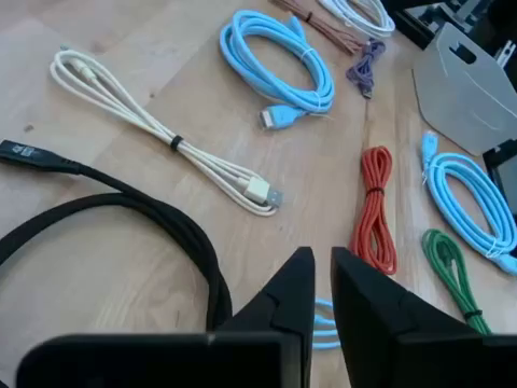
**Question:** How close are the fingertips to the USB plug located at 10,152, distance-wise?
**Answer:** About 0.170 m.

